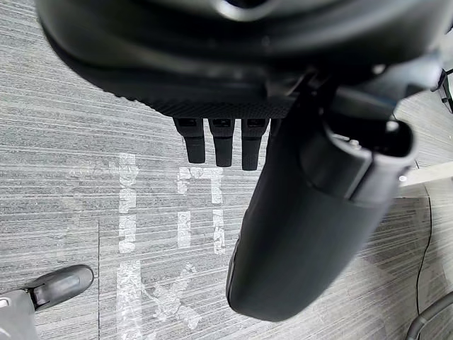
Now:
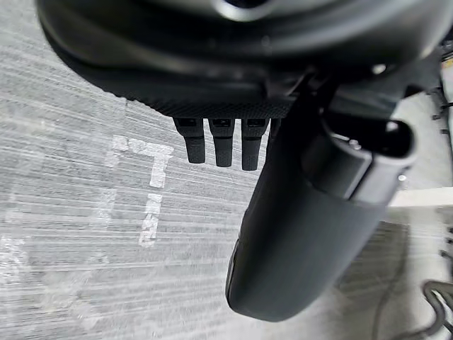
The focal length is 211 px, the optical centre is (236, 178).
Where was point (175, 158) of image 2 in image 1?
[225, 176]
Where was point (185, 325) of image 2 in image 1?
hidden
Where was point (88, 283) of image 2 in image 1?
[186, 291]
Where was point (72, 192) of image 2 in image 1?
[160, 219]
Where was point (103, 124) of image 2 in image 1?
[170, 160]
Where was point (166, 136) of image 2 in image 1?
hidden
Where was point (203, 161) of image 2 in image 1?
on the gripper
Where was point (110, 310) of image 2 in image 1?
[205, 311]
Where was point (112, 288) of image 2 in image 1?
[203, 292]
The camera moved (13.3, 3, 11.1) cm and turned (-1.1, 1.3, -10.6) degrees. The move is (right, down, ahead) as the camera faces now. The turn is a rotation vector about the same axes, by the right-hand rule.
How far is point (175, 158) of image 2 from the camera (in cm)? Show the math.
In image 1: (225, 176)
Lens distortion: small
With the camera's turn undone = (225, 176) rotated by (1.1, -1.3, 10.6) degrees = (221, 170)
Parallax in x = 221 - 175 = 46 px
Pixels from centre = 221 - 236 = -15 px
Depth = (focal length · move right - pixels from centre · move ahead) / parallax = (211 · 13.3 - (-15) · 11.1) / 46 = (2806.3 - (-166.5)) / 46 = 2972.8 / 46 = 64.6 cm
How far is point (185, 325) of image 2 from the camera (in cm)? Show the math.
In image 1: hidden, so can't triangulate
Estimated depth ≈ 60.8 cm
